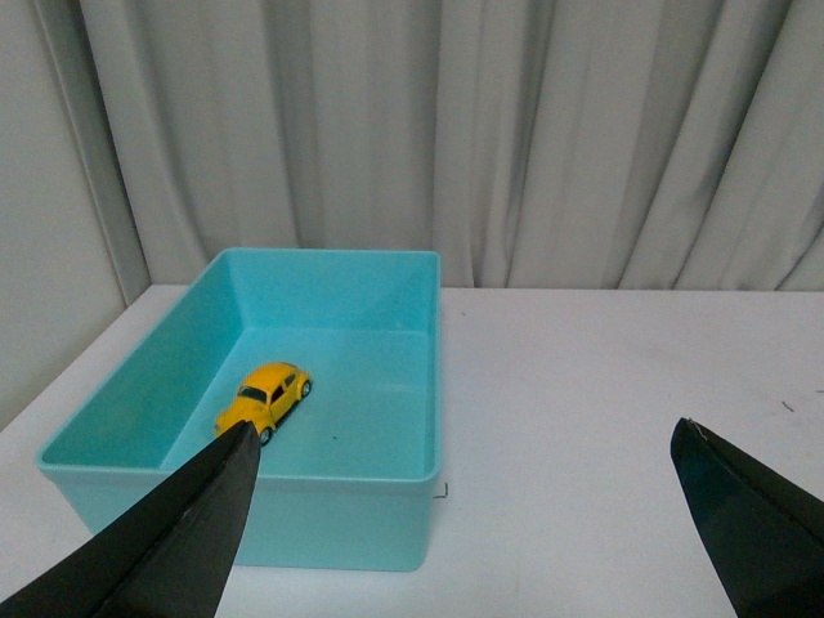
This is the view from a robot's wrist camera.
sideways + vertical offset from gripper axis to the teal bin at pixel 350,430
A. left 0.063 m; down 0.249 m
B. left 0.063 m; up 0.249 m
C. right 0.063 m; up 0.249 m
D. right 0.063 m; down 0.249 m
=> A
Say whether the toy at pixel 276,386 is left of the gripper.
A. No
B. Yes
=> B
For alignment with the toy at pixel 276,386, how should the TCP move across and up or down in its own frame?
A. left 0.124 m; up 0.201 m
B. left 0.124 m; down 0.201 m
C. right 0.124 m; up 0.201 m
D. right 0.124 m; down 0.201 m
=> B
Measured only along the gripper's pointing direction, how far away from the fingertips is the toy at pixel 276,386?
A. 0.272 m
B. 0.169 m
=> A
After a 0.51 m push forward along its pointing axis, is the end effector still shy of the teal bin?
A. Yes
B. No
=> B
